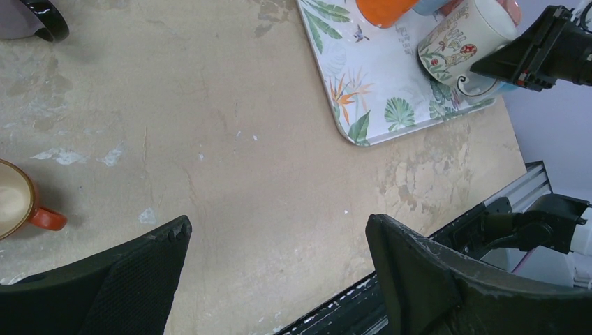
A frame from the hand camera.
[request] If a spotlight crossed the photo starting at the left edge, would it light the handle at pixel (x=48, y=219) before or after lighting the centre?
[reply] before
[request] In the camera image, with column numbers increasing rightward, does the handle have a larger or smaller column number than the gripper?
[reply] smaller
